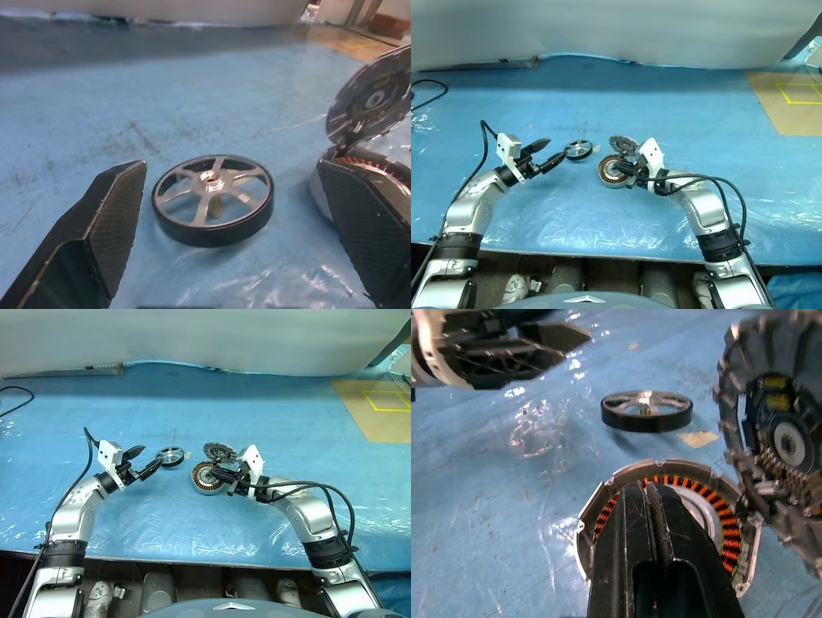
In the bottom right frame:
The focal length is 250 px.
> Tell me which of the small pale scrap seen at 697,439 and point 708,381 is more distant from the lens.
Point 708,381.
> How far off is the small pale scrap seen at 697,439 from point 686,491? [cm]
8.6 cm.
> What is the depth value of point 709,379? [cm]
28.1 cm.
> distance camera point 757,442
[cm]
11.1 cm.
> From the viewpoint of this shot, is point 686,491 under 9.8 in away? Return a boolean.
True
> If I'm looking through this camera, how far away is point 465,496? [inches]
9.1 in.
